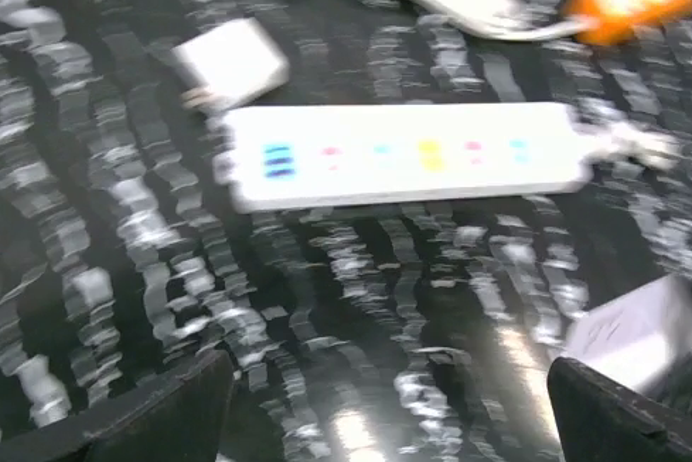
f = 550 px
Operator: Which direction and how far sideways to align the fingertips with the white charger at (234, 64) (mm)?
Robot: 133 mm to the left.
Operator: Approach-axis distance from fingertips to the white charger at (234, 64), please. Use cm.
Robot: 34.9 cm.
